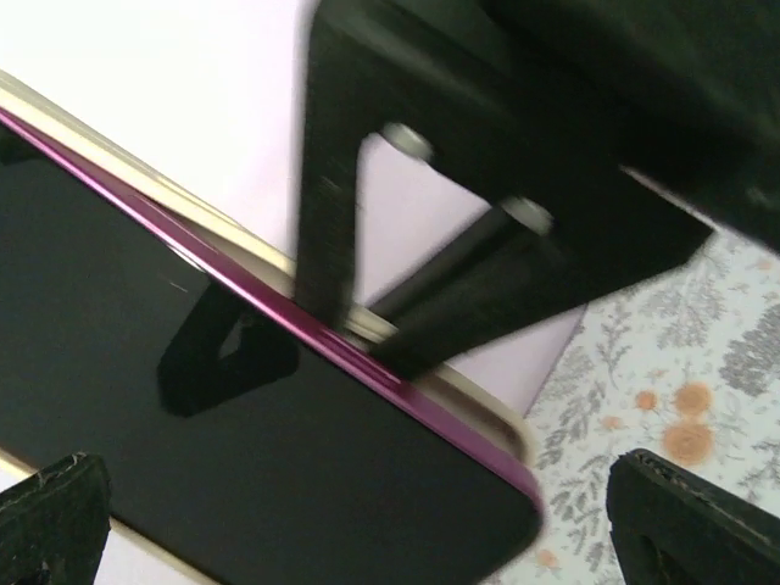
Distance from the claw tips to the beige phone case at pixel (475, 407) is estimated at 3cm.
